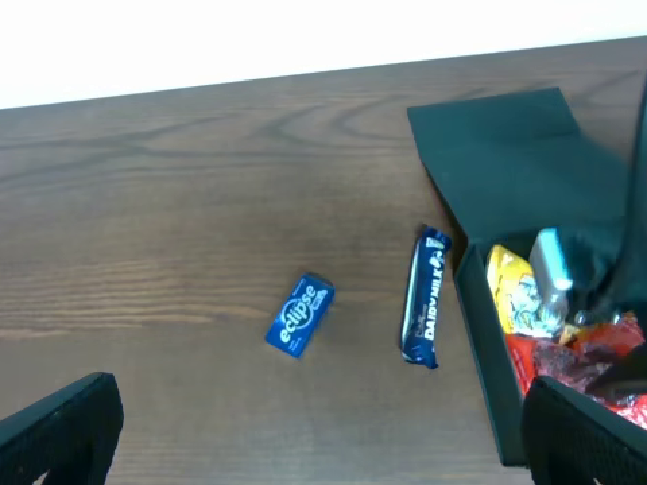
- Check whether the blue Oreo packet at (294,325) sits less than 20 cm away from the jaw tips. (yes/no)
= No
